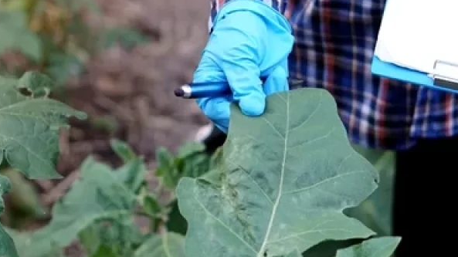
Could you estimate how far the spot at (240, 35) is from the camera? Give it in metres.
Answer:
1.279 metres
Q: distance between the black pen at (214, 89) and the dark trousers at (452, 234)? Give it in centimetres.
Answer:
48.8 centimetres
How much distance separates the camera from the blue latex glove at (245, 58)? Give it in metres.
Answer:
1.277 metres
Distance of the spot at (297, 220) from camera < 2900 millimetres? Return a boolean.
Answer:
True
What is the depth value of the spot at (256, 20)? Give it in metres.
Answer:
1.292 metres
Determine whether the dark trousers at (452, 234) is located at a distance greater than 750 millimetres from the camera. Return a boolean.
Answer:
True
